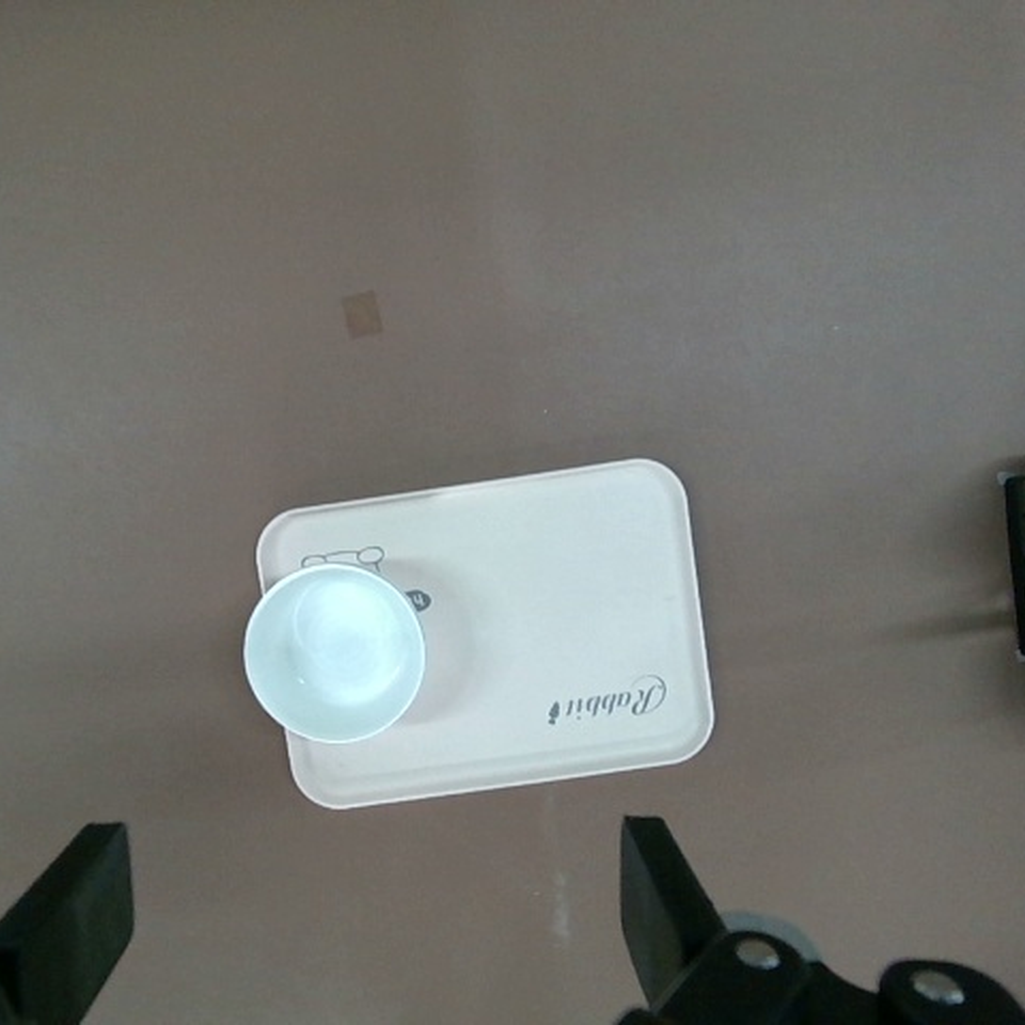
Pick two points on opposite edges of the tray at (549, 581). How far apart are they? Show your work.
Actual span ≈ 21.7 cm
Edge pixels: (465, 486), (509, 784)
Span in the image = √((509 − 465)² + (784 − 486)²) = 301 px
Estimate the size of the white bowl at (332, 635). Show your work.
Actual span ≈ 11.8 cm
Edge pixels: (244, 653), (423, 653)
Span in the image = 423 − 244 = 179 px
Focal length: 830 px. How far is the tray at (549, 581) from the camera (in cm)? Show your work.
Distance from the camera = focal length × actual span ÷ span in the image = 830 × 21.7 ÷ 301 = 59.8 cm
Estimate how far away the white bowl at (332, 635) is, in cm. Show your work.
Distance from the camera = focal length × actual span ÷ span in the image = 830 × 11.8 ÷ 179 = 54.7 cm
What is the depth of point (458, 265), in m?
0.575
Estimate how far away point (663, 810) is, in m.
0.597
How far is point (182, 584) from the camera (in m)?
0.596
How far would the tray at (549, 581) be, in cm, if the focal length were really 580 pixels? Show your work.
Distance from the camera = focal length × actual span ÷ span in the image = 580 × 21.7 ÷ 301 = 41.8 cm
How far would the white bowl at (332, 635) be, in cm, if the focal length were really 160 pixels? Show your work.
Distance from the camera = focal length × actual span ÷ span in the image = 160 × 11.8 ÷ 179 = 10.5 cm
